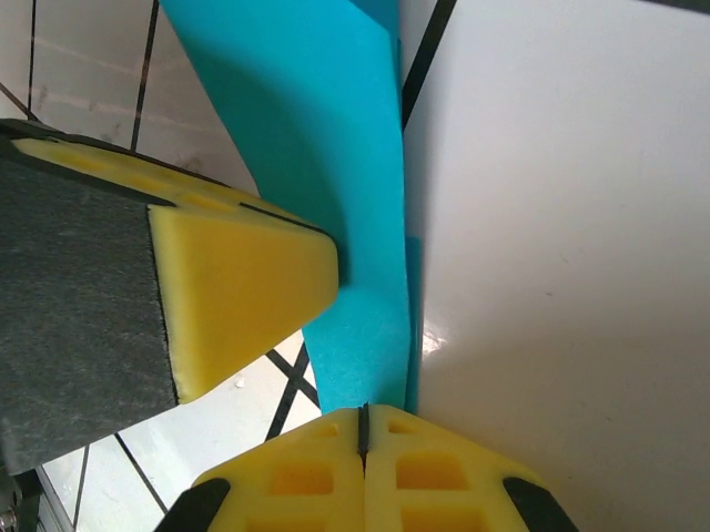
What's the distance from my viewpoint to point <385, 305> in cm? Leave out the unit. Answer: 9.5
What distance separates the paper at <333, 165> from the camera in cm? Leave out the unit. Answer: 9.7
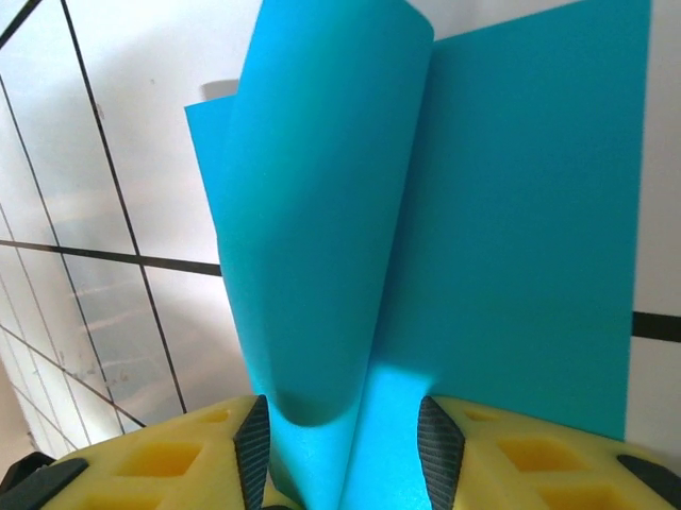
What's the distance from my viewpoint to the paper at <319, 213> in cm? Leave out the unit. Answer: 6.3
What distance separates point <181, 473> from the camera in cm? Leave out the unit. Answer: 7.2
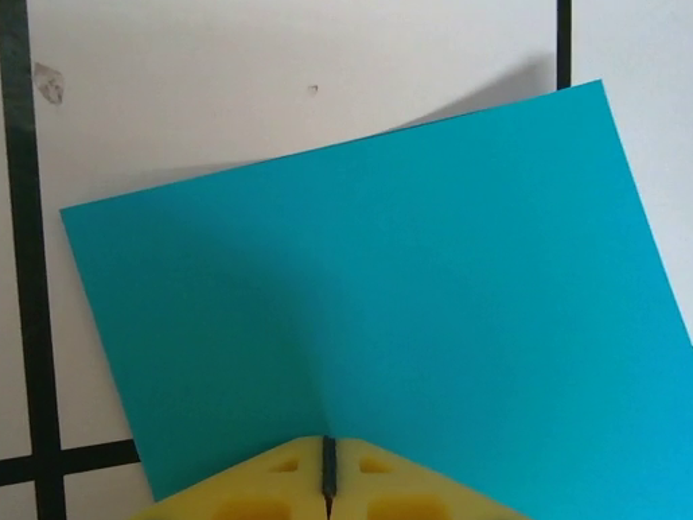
What's the distance from my viewpoint to the sheet at <405, 322> in cm? Leave out the unit. Answer: 9.6
What distance separates point <623, 297> from the camera in cm? Leave out the unit. Answer: 10.5
